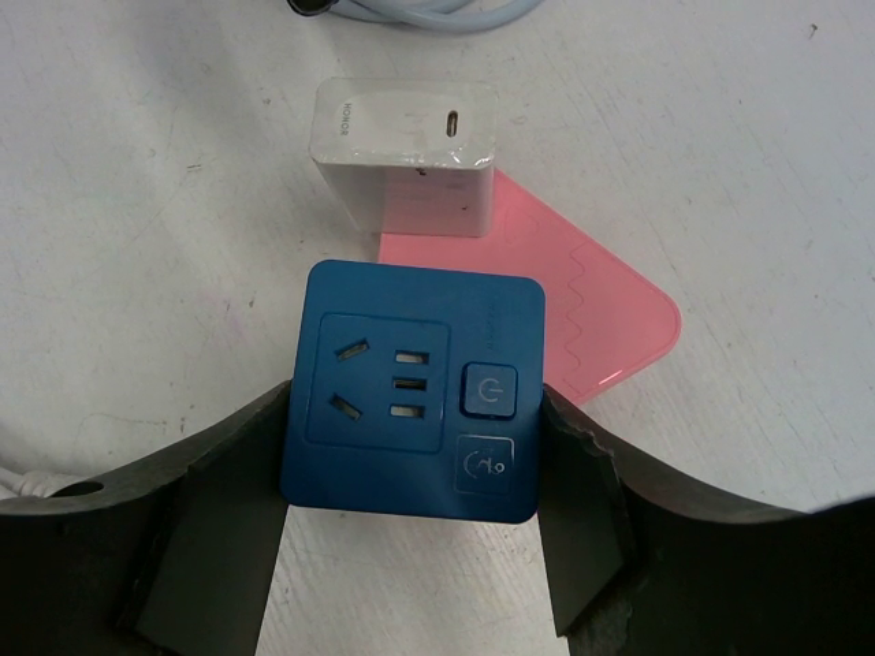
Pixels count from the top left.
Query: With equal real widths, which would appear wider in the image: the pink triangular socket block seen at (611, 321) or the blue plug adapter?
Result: The blue plug adapter
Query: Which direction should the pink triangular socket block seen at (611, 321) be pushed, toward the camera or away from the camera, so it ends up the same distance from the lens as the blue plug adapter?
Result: Toward the camera
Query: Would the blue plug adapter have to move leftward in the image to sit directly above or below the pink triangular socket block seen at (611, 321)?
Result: No
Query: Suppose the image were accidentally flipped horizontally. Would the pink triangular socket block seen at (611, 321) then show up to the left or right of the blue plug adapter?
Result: Left
